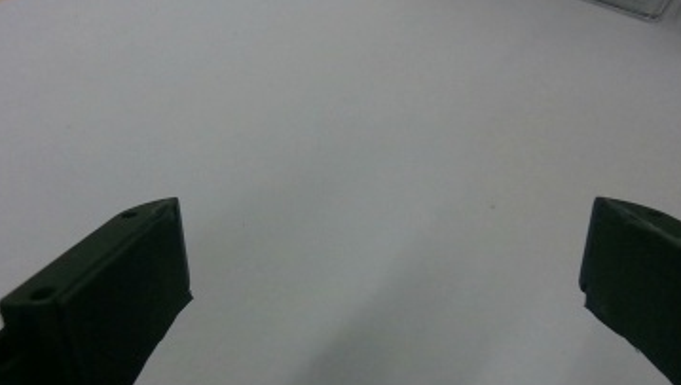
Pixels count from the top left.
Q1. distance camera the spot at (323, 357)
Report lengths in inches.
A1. 5.9 in or so.

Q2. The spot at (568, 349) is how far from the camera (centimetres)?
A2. Roughly 15.1 cm from the viewpoint.

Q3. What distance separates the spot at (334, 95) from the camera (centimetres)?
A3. 23.5 cm, roughly.

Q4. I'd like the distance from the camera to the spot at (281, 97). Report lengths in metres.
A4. Somewhere near 0.234 m.

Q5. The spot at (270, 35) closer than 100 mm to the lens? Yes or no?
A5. No.

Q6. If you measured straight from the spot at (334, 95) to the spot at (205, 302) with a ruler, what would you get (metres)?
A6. ~0.132 m

